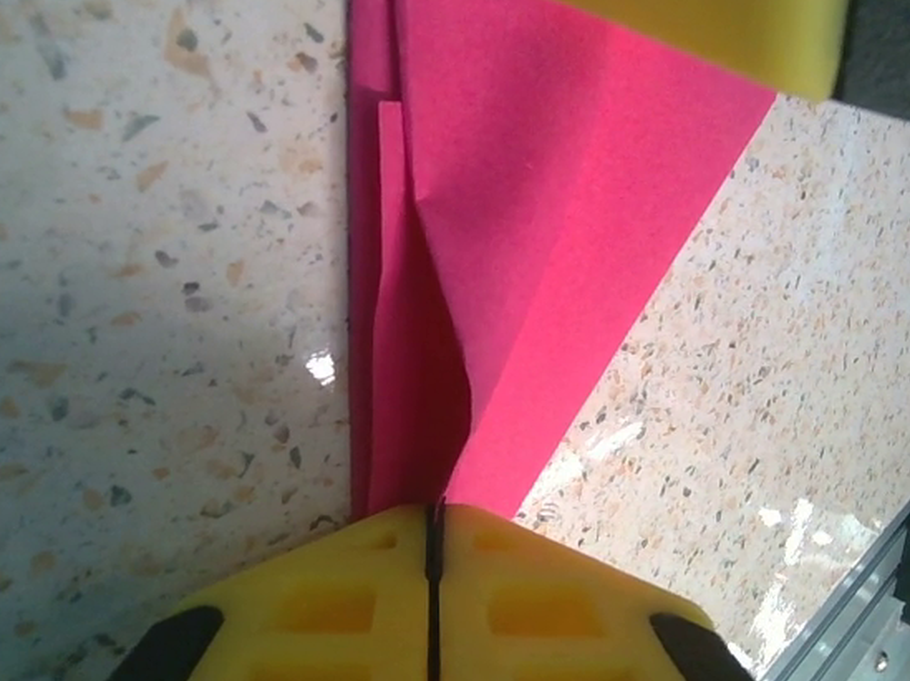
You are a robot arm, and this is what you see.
Say whether the paper located at column 542, row 153 is left of the gripper.
no

What's the remaining forward stroke to the paper located at column 542, row 153? Roughly is fine.
roughly 2 centimetres

up or down, gripper frame, gripper line to the paper located at column 542, row 153, how far
Roughly is fine.
5 centimetres up

